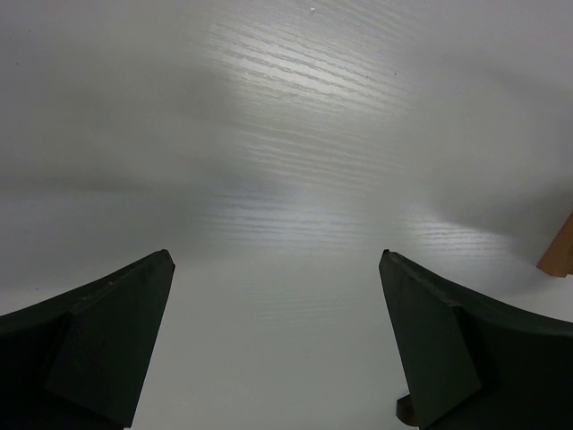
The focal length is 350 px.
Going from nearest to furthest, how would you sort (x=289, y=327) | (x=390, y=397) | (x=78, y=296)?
1. (x=78, y=296)
2. (x=289, y=327)
3. (x=390, y=397)

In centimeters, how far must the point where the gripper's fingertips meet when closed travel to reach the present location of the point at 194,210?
6.1

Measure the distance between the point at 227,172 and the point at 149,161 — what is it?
1.51 inches

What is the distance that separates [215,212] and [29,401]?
12.8cm

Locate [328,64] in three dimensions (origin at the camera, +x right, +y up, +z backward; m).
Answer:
(0.019, 0.076, -0.176)

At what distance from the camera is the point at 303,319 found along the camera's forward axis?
251 mm

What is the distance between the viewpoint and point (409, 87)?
0.20 meters

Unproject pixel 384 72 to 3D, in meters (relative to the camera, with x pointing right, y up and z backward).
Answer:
(0.051, 0.077, -0.188)

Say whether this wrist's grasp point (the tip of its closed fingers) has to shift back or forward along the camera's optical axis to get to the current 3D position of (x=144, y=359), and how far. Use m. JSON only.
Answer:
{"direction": "back", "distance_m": 0.027}

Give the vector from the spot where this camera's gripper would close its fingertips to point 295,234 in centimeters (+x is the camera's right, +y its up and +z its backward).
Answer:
(1.0, 0.7, -6.6)

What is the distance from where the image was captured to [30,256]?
169 millimetres

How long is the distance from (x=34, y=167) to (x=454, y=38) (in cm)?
22.2

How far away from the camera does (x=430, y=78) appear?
0.20 m

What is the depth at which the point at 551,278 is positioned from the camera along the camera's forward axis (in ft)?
1.13

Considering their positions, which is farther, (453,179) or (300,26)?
(453,179)

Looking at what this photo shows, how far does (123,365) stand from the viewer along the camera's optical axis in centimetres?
10.7

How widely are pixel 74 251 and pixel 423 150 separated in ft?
0.68

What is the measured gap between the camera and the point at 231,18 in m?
0.15

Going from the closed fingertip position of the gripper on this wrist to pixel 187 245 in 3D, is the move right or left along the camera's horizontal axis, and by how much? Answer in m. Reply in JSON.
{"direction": "left", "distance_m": 0.050}

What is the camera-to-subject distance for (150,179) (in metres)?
0.17

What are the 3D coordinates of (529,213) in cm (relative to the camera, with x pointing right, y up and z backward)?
(19.7, 0.1, -28.6)

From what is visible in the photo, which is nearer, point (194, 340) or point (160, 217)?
point (160, 217)

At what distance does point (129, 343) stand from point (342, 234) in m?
0.15

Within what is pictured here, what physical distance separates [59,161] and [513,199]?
0.986 feet

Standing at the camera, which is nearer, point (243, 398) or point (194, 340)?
point (194, 340)

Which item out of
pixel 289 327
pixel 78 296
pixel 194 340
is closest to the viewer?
pixel 78 296

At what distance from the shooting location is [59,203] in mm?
163
